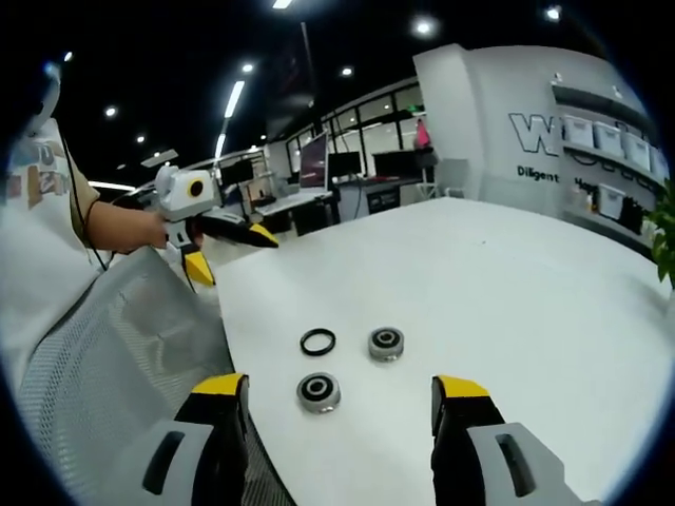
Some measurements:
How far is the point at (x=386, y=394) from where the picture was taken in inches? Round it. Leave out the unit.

8

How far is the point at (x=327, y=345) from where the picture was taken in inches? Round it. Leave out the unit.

11

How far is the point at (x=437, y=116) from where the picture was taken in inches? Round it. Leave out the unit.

72

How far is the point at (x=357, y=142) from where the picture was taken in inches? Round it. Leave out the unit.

158

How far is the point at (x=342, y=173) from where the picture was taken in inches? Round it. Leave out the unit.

103

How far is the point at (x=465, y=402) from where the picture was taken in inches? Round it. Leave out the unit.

4

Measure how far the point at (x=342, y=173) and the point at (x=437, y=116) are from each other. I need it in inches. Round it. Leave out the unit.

54

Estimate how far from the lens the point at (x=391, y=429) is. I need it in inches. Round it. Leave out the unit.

6

